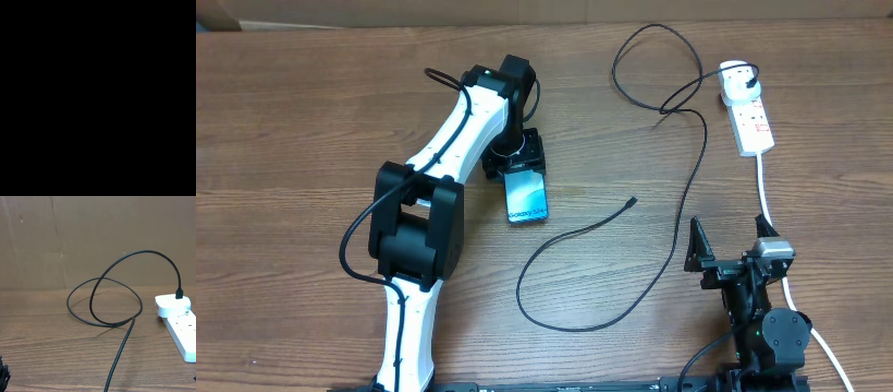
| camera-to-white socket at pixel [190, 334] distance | 33.6 centimeters. |
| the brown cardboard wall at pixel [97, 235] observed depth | 56.4 centimeters. |
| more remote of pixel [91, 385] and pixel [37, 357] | Pixel [37, 357]. |
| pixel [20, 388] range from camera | 30.5 centimeters. |
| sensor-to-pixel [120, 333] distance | 40.5 centimeters. |
